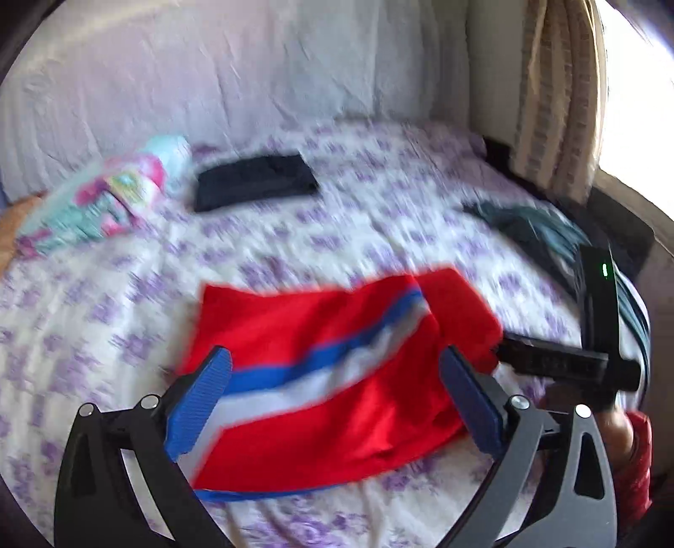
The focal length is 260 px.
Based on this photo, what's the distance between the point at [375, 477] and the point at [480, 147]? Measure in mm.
945 millimeters

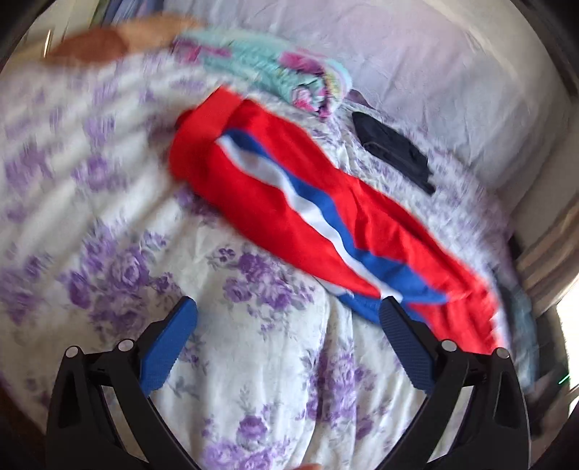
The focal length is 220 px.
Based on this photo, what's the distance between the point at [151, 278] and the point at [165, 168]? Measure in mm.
103 millimeters

